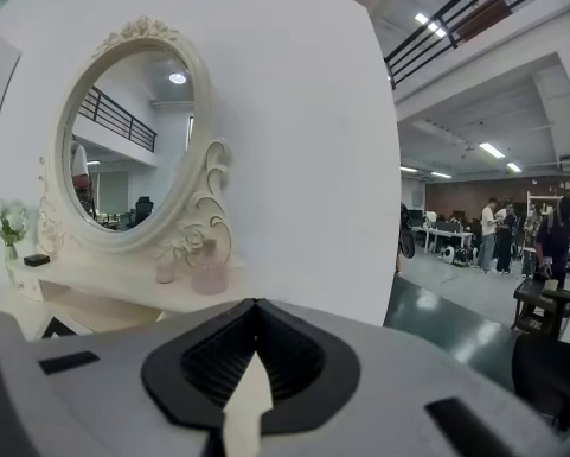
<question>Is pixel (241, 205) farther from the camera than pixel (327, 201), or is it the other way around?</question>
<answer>pixel (327, 201)</answer>
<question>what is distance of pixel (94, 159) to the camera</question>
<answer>roughly 317 mm</answer>
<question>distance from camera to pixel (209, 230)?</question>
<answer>roughly 389 mm</answer>
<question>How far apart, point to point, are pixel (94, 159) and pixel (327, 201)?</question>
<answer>roughly 708 mm</answer>
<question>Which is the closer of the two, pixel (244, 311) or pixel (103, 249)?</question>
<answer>pixel (244, 311)</answer>
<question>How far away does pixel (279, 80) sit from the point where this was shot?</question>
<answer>roughly 404 mm</answer>
